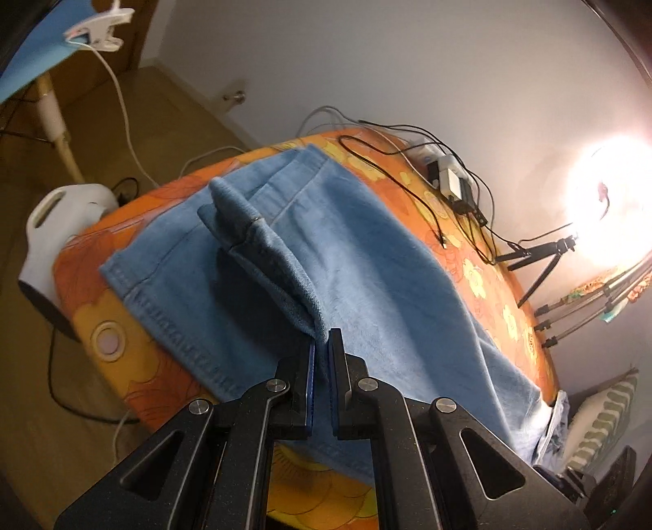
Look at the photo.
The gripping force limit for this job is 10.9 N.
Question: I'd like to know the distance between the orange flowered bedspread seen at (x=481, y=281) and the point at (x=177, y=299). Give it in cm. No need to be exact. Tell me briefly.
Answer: Around 40 centimetres.

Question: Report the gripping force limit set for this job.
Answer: The gripping force limit is 10.9 N.

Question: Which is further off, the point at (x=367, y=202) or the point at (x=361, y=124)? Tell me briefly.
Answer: The point at (x=361, y=124), I'd say.

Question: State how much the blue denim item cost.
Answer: Can't tell from the photo.

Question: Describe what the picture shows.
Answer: A black two-fingered gripper reaches toward a crumpled piece of blue denim on an orange floral-covered surface, with cables, a power strip and a bright lamp near the wall.

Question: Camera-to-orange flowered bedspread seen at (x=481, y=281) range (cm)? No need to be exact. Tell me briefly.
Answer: Somewhere near 34 centimetres.

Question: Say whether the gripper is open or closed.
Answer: The gripper is slightly open, with a narrow gap between its fingers.

